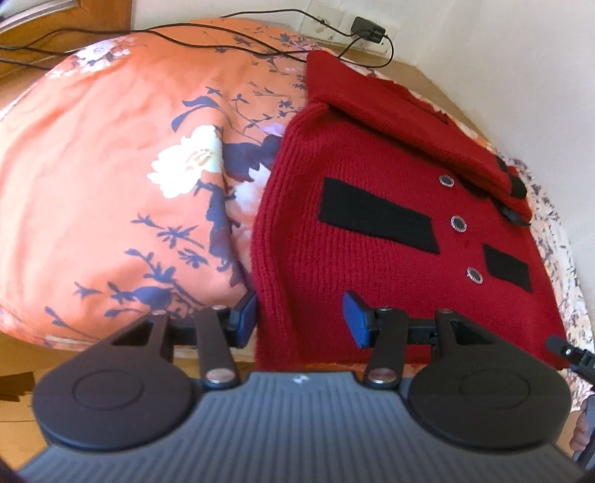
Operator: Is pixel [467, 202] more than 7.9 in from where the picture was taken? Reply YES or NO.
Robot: YES
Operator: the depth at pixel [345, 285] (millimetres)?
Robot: 186 mm
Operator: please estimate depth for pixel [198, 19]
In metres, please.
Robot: 0.342 m
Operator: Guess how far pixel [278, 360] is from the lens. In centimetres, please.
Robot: 13.7 cm
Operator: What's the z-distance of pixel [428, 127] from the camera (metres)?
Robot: 0.354 m
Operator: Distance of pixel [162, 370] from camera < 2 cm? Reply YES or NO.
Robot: NO
